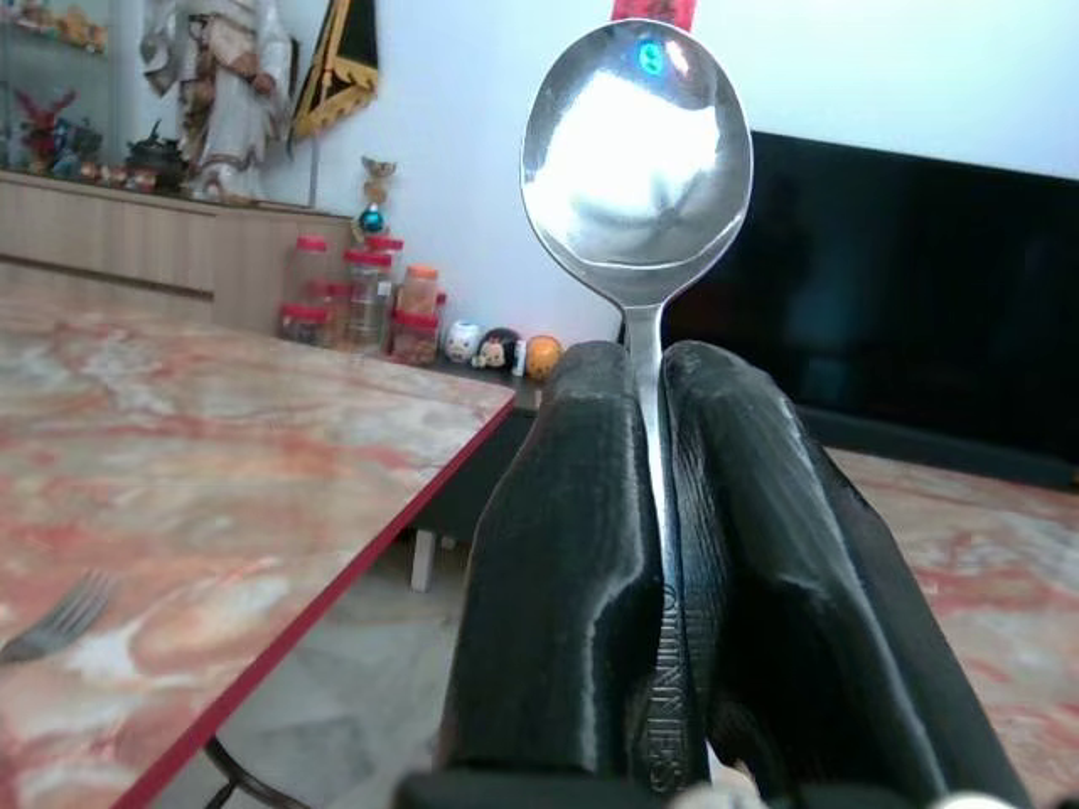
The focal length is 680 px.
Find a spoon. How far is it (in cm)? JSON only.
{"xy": [638, 147], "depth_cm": 11.3}
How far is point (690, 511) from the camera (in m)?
0.073
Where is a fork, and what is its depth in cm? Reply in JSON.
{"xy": [58, 631], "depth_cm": 30.5}
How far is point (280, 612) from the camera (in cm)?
34.6
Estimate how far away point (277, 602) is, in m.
0.354
